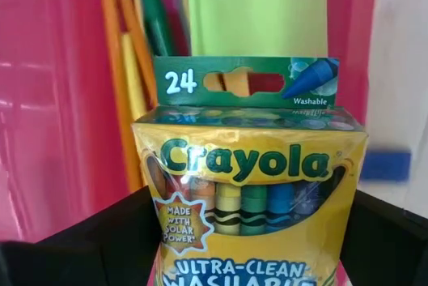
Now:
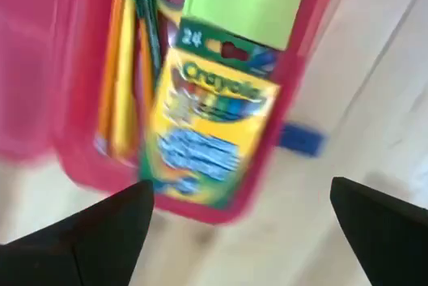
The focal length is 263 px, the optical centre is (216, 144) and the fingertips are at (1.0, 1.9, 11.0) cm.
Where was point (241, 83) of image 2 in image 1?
[281, 152]
